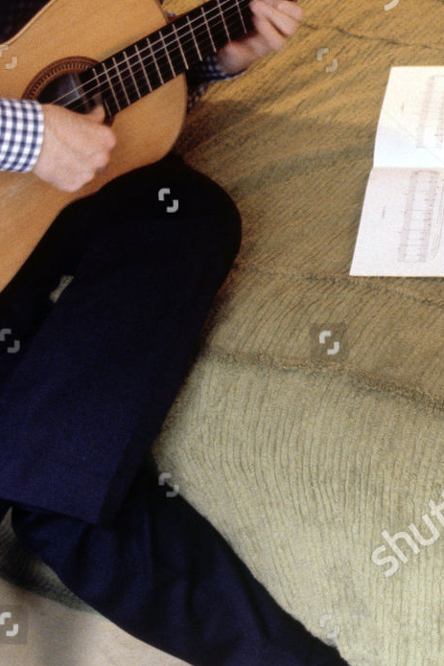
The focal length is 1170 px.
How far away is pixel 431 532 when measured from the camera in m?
1.23

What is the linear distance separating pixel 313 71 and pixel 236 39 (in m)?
0.22

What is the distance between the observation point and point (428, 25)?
69.7 inches

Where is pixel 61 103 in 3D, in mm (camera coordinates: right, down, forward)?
(-195, -279, 1400)

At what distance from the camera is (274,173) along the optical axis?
1.55m

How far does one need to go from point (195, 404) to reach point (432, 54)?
69cm

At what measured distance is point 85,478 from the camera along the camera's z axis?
1.30 metres

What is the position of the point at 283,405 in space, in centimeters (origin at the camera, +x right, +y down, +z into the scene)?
(7, 8, 129)

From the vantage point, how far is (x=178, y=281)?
4.38 ft

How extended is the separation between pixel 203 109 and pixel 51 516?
66 centimetres

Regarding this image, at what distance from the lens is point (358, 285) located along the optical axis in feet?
4.44

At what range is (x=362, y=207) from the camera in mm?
1452

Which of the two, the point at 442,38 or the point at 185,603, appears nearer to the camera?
the point at 185,603

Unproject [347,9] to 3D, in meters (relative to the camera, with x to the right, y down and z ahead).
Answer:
(0.20, -0.51, 1.82)

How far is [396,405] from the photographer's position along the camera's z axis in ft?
4.05

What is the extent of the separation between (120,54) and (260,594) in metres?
0.67

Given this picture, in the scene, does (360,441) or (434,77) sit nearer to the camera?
(360,441)

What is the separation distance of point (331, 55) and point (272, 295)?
1.77 feet

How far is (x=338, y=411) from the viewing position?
49.6 inches

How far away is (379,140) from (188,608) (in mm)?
639
